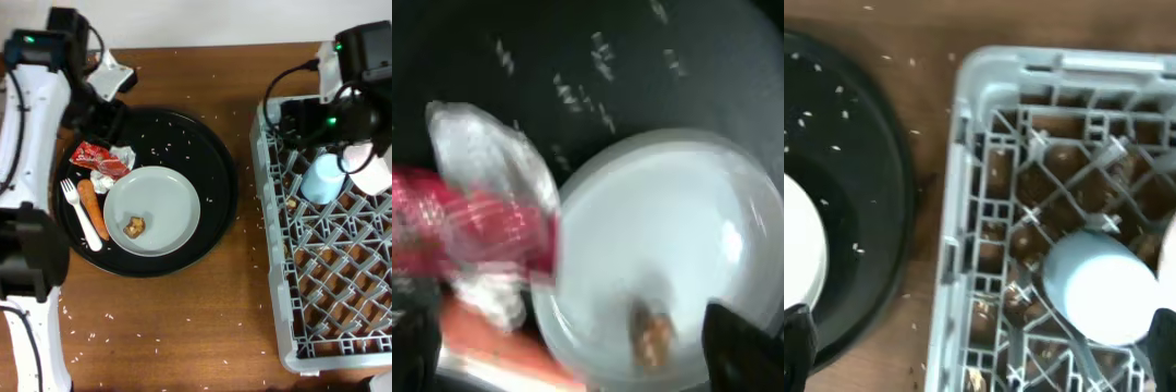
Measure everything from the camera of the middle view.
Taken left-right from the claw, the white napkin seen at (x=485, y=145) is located 53 mm to the left.
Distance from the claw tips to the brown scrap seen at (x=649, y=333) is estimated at 183 mm.
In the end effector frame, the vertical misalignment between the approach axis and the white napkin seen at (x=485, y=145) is 5 mm up.
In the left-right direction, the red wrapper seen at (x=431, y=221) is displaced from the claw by 87 mm to the left.
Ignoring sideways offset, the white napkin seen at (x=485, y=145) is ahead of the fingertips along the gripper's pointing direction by 135 mm.
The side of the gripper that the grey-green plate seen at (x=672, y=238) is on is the right.
